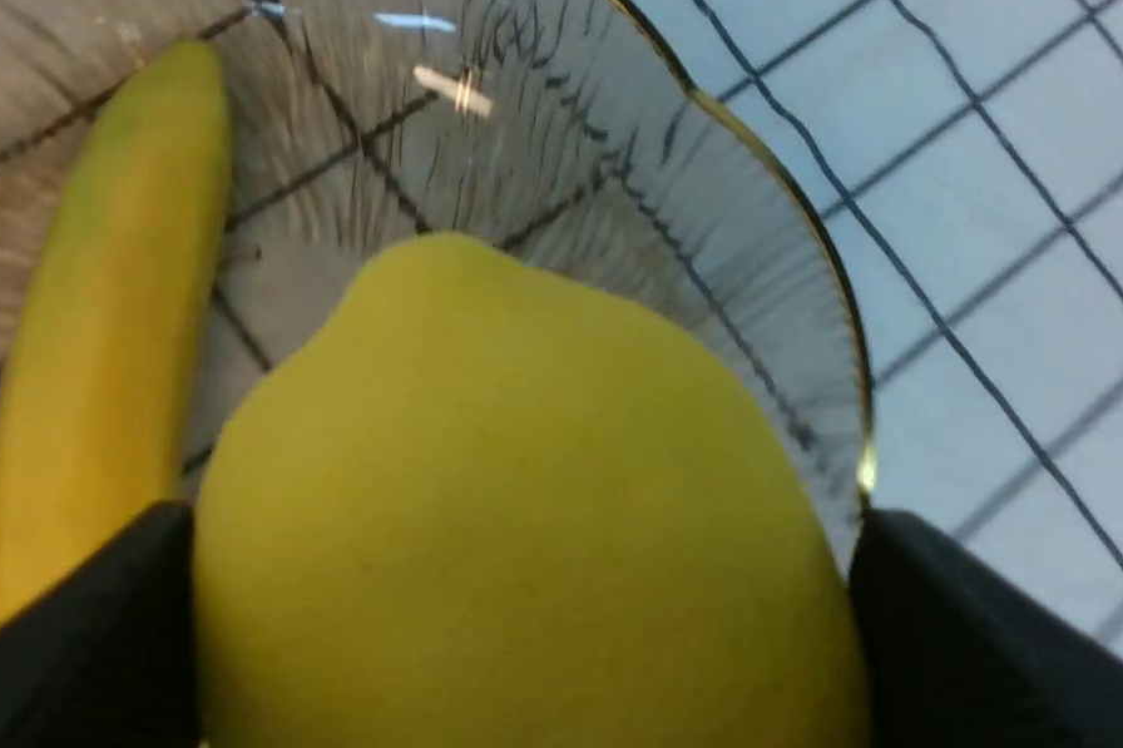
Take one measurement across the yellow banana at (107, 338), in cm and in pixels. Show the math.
Real size ~ 3.1 cm
Endpoints: (20, 323), (195, 354)
Size in pixels = sqrt((195 - 20)**2 + (354 - 323)**2) = 178 px
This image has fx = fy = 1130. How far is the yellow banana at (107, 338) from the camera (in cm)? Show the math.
Depth = focal length * real size / size in pixels = 1130 * 3.1 / 178 = 19.7 cm
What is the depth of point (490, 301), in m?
0.105
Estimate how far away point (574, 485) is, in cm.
9.4
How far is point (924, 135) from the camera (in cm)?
30.3
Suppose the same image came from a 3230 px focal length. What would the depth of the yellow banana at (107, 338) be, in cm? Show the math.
Depth = focal length * real size / size in pixels = 3230 * 3.1 / 178 = 56.3 cm
